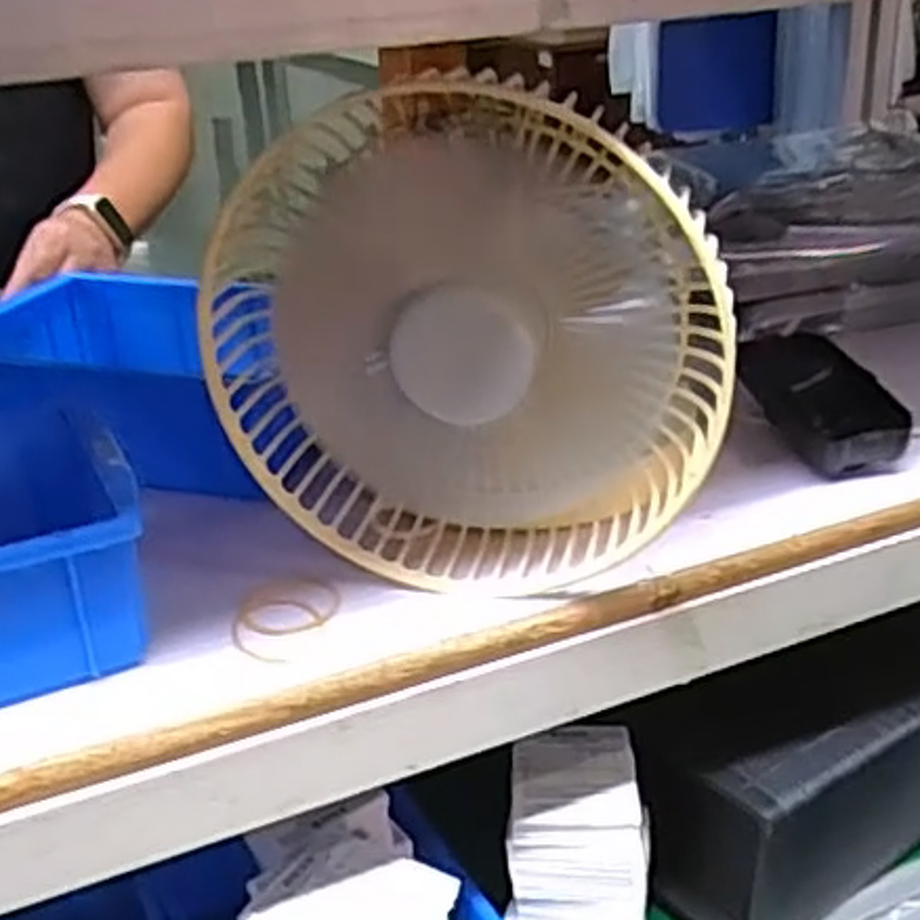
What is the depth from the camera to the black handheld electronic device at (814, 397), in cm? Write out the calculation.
Edges: (756, 340), (884, 468)
Physical size across the view ≈ 9.2 cm
Size in pixels = √((884 - 756)² + (468 - 340)²) = 181 px
Focal length ≈ 1170 px
Distance from the camera = focal length · physical size / size in pixels = 1170 · 9.2 / 181 = 59.5 cm
